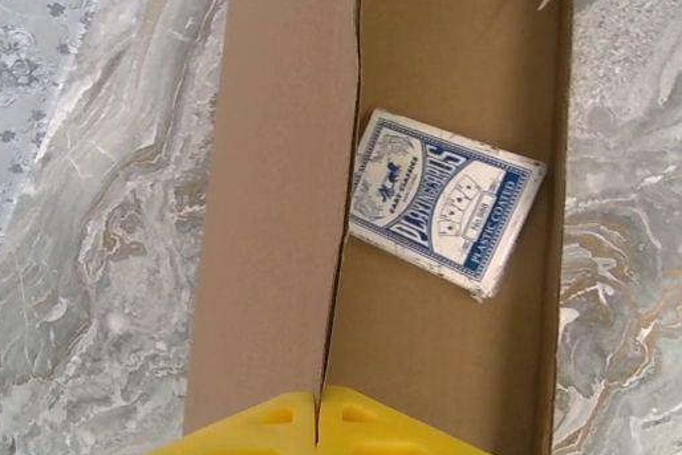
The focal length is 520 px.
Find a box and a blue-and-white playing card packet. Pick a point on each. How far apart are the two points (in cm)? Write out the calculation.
Box: pixel (402, 11), depth ~ 28.8 cm
Blue-and-white playing card packet: pixel (441, 198), depth ~ 25.1 cm
Offset in the image plane ~ 10.7 cm
Depth offset = 28.8 - 25.1 = 3.7 cm
Straight-line distance = sqrt(offset in the image plane**2 + depth offset**2) = sqrt(10.7**2 + 3.7**2) = 11.3 cm
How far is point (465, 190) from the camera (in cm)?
24.5
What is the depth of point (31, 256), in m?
0.439
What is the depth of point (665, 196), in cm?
22.3
